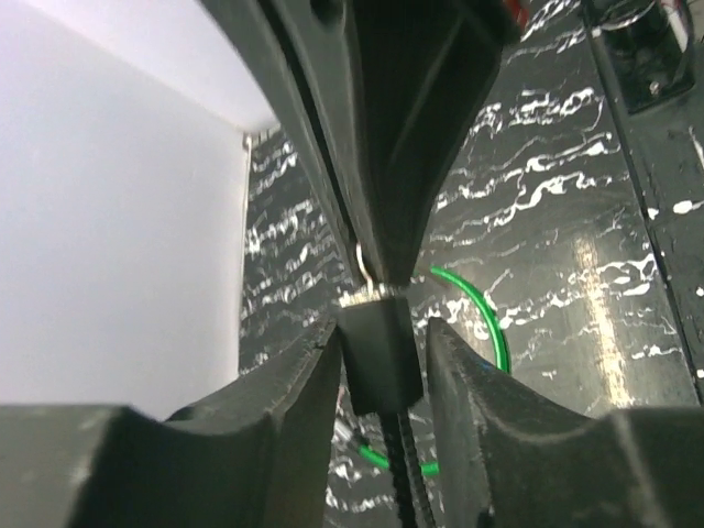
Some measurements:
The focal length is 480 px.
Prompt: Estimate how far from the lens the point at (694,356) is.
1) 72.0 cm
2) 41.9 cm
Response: 2) 41.9 cm

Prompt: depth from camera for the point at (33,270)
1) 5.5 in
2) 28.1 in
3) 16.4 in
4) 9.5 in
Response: 2) 28.1 in

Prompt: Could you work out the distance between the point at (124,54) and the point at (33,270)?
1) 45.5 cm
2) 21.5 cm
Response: 1) 45.5 cm

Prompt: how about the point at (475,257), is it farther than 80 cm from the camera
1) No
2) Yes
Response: 1) No

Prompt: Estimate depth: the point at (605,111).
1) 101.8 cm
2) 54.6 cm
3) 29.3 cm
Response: 2) 54.6 cm

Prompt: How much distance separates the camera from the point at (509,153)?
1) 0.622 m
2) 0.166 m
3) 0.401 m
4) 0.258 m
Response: 1) 0.622 m

